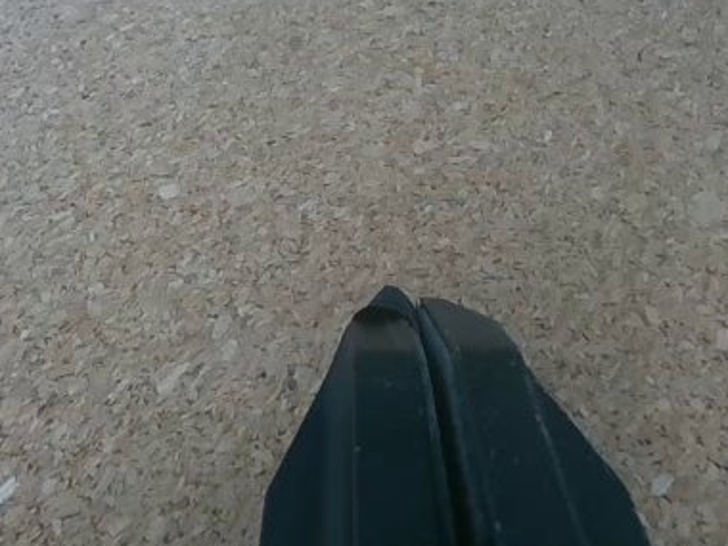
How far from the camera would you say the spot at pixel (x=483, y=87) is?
roughly 138 mm
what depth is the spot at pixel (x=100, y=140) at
roughly 135 mm
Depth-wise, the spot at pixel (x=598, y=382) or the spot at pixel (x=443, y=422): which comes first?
the spot at pixel (x=443, y=422)
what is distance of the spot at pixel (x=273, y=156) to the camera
roughly 130 mm
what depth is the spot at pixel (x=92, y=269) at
roughly 117 mm
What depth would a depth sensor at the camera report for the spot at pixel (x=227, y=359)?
roughly 106 mm
